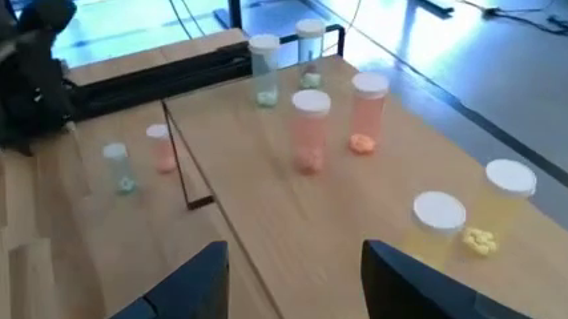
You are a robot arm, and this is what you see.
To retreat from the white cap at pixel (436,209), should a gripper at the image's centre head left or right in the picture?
Left.

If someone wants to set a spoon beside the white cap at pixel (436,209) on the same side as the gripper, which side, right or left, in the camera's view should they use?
Left.

